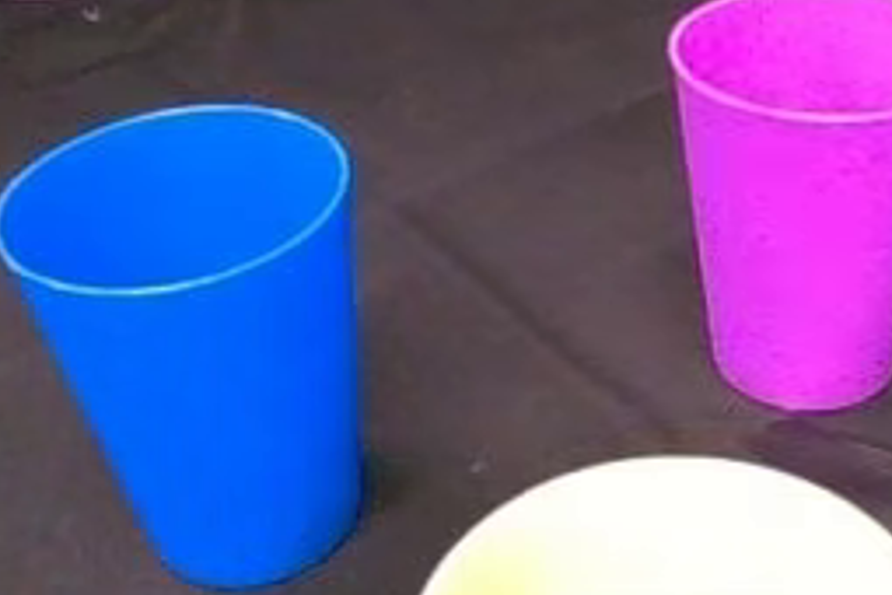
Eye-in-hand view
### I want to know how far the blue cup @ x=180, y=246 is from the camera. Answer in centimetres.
28.4 cm

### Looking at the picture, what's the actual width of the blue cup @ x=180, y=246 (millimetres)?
55 mm

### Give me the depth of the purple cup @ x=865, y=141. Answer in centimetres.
26.3 cm

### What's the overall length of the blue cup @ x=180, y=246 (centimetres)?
9.3 cm

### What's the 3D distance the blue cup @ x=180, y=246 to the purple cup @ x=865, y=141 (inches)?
5.5 in

